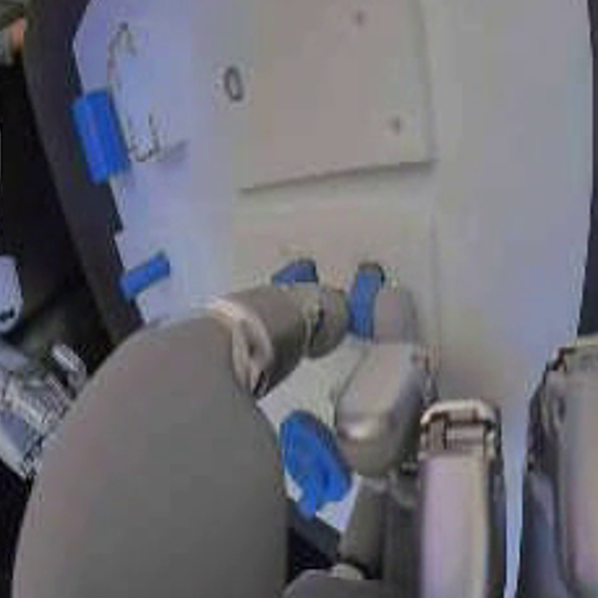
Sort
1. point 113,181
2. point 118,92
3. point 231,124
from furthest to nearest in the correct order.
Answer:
point 113,181
point 118,92
point 231,124

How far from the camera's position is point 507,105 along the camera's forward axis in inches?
3.61

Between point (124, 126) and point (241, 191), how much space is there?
0.453ft

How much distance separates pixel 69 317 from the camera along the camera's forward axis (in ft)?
3.085

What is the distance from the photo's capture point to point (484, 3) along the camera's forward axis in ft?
0.279

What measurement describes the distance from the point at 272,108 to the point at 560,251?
117 millimetres

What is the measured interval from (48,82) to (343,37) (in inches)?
17.85

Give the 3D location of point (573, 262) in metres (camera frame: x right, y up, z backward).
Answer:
(0.085, 0.012, -0.091)

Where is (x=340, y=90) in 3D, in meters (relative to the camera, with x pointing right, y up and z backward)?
(0.014, 0.060, -0.121)

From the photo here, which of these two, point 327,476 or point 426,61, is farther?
point 327,476

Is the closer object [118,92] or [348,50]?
[348,50]

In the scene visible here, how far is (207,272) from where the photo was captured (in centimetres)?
23.9

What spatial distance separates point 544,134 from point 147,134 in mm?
201

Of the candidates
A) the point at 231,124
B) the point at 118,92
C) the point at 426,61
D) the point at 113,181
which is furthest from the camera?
the point at 113,181

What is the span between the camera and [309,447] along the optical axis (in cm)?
21.1

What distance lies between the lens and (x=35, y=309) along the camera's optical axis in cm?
85.6

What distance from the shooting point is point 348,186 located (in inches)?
5.57

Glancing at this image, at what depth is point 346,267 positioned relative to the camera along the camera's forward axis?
152 millimetres

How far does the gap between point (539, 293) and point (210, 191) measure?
0.174 m

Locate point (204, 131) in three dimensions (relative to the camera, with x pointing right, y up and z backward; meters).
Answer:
(-0.052, 0.075, -0.189)

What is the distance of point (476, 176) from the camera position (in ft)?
0.347

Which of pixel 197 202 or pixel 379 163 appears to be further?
pixel 197 202

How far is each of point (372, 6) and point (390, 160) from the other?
0.139 feet
